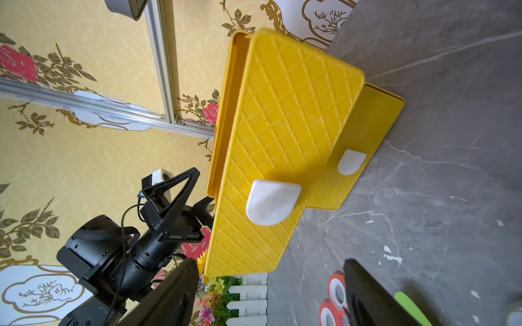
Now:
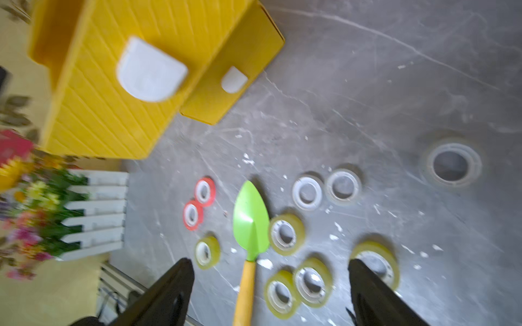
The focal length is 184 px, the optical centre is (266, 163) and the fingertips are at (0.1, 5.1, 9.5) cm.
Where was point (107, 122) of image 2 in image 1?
[243, 246]
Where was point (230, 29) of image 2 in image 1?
[339, 133]
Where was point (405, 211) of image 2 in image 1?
out of view
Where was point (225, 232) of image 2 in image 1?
out of view
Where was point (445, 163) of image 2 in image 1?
out of view
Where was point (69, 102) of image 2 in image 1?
[217, 238]
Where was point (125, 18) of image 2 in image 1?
[248, 167]
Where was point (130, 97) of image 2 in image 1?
[257, 225]
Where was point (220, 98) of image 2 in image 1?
[339, 182]
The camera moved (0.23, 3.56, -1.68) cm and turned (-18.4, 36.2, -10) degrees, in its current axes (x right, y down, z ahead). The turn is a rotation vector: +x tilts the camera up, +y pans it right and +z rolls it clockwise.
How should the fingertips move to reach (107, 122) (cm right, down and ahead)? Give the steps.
Same point in image 1: (243, 246)
Lens distortion: small, but non-square pixels can throw off triangulation
Estimated depth ≈ 14.1 cm
Right of the camera ≈ -12.3 cm
Down from the camera ≈ -3.0 cm
From the fingertips = (right, down, depth) − fingertips = (-12.3, -3.0, 14.1) − (0.1, 5.1, 9.5) = (-12.4, -8.1, 4.6) cm
Would the fingertips close on that exact spot? no
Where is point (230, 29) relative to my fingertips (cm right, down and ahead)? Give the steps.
Same point in image 1: (339, 133)
Lens distortion: small, but non-square pixels can throw off triangulation
Estimated depth ≈ 13.6 cm
Right of the camera ≈ -2.6 cm
Down from the camera ≈ -9.3 cm
From the fingertips = (right, down, depth) − fingertips = (-2.6, -9.3, 13.6) − (0.1, 5.1, 9.5) = (-2.7, -14.4, 4.1) cm
Would the fingertips close on that exact spot? no
